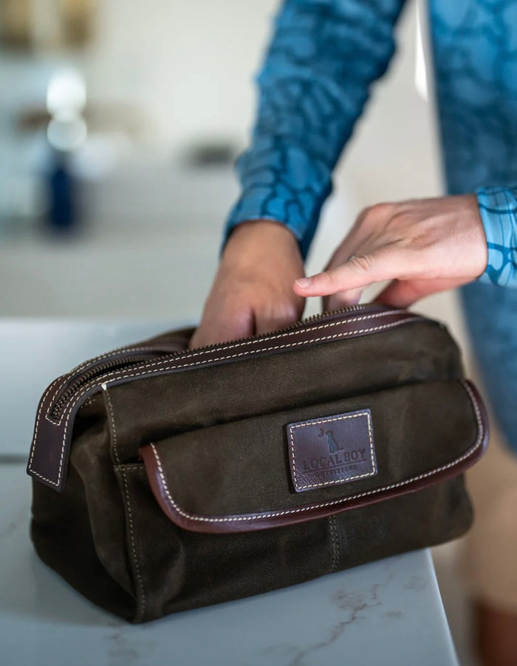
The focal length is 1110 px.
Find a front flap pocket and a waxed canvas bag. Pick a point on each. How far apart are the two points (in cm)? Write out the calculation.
Front flap pocket: pixel (317, 458), depth ≈ 63.6 cm
Waxed canvas bag: pixel (253, 460), depth ≈ 62.1 cm
Difference in the image plane ≈ 3.7 cm
Depth difference = 63.6 - 62.1 = 1.5 cm
Straight-line distance = sqrt(difference in the image plane^2 + depth difference^2) = sqrt(3.7^2 + 1.5^2) = 4.0 cm
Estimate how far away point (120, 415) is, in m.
0.607
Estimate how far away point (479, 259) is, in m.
0.694
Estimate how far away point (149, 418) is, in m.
0.613
